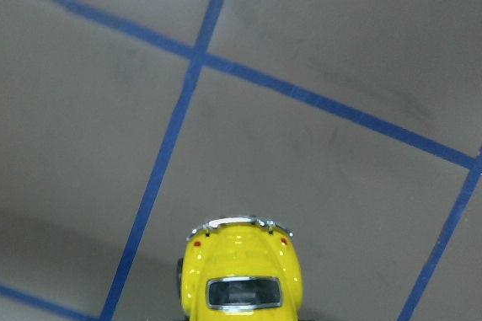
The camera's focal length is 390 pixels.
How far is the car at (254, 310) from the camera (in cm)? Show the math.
Physical size ~ 4.3 cm
Opposite edges: (184, 310), (297, 310)
Size in the image = 297 - 184 = 113 px
Distance from the camera = focal length * physical size / size in the image = 390 * 4.3 / 113 = 14.8 cm
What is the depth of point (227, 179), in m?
0.314
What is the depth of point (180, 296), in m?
0.165
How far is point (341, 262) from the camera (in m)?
0.326
